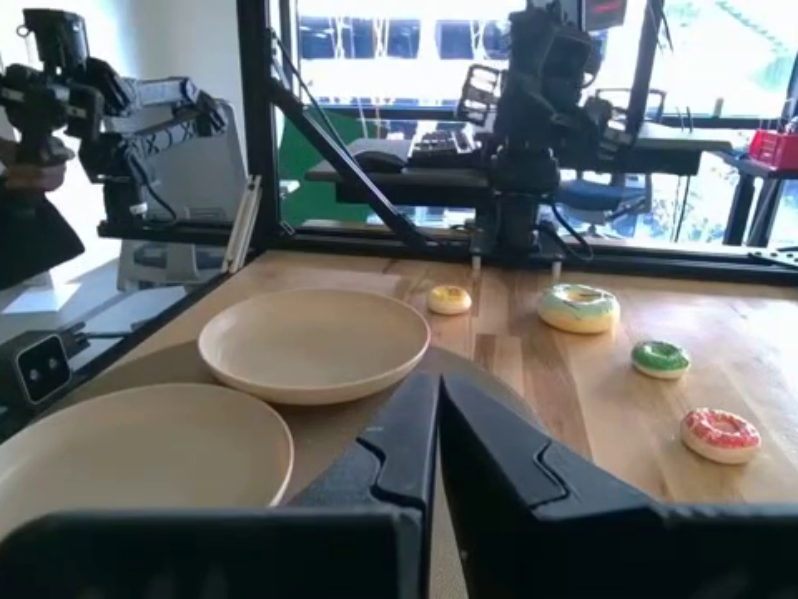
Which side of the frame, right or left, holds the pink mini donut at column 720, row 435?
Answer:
right
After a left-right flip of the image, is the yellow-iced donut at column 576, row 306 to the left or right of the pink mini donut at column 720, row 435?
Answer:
right
